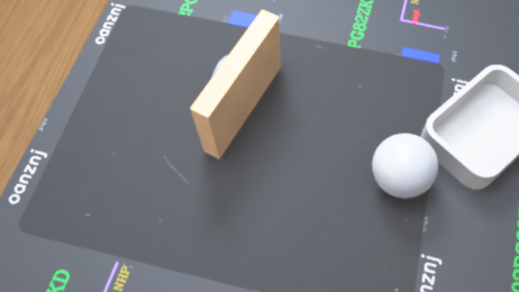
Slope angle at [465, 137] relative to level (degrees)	0
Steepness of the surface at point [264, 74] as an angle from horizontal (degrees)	90
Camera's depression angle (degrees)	63
